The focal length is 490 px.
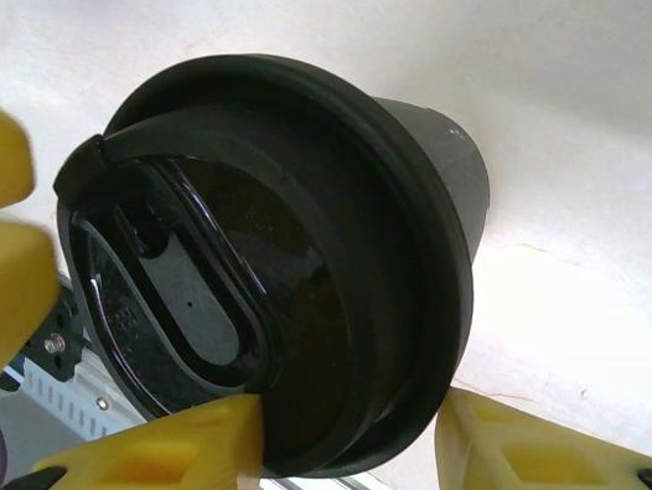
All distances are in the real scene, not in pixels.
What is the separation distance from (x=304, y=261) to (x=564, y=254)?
0.131m

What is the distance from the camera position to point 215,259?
0.265 ft

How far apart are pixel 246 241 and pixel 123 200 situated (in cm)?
2.5

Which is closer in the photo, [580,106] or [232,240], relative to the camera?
[232,240]

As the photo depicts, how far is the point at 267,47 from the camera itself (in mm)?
201

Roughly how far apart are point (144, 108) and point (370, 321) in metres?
0.059

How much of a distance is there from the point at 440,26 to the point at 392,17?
18 millimetres

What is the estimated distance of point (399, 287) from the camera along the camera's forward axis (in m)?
0.074

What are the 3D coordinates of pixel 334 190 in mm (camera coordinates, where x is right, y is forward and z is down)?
(1, 71, -8)

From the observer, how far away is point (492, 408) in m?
0.081

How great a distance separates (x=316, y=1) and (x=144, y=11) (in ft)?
0.295

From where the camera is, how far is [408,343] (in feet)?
0.256

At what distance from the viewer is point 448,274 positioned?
7.5cm

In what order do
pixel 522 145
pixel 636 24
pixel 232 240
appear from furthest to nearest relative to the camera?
pixel 522 145
pixel 636 24
pixel 232 240

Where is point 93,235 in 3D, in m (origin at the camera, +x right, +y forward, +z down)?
(-0.042, 0.090, -0.002)

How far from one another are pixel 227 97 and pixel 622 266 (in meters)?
0.146

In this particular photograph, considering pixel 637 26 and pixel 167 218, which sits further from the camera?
pixel 637 26

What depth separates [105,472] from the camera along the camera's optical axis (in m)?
0.065

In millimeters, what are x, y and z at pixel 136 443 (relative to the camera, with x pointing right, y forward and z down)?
(-28, 72, 29)

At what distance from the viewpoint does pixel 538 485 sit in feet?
0.196

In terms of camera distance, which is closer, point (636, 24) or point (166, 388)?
point (166, 388)

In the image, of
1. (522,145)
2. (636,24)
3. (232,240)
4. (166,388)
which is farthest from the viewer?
(522,145)

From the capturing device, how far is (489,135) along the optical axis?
0.561ft
